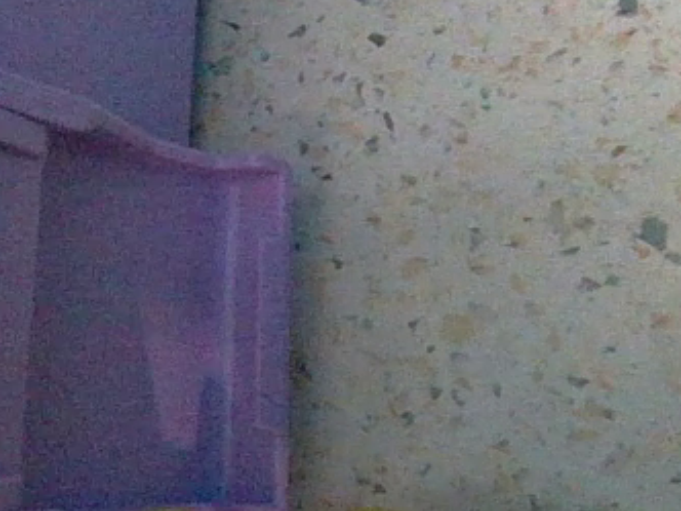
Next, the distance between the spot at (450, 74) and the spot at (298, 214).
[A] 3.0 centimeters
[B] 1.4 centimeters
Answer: A
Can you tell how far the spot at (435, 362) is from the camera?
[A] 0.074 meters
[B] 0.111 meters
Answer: B
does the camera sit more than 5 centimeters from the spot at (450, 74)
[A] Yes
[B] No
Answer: A
